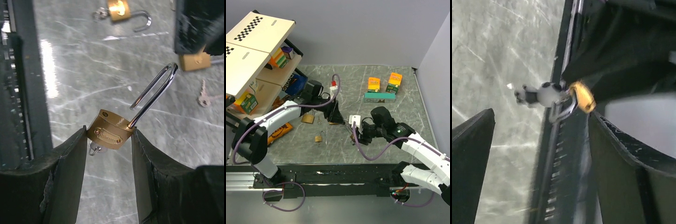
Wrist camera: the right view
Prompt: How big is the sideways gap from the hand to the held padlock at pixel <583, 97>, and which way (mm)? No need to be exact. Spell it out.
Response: thirty-five millimetres to the right

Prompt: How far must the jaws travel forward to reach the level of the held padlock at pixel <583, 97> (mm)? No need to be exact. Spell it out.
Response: forty-eight millimetres

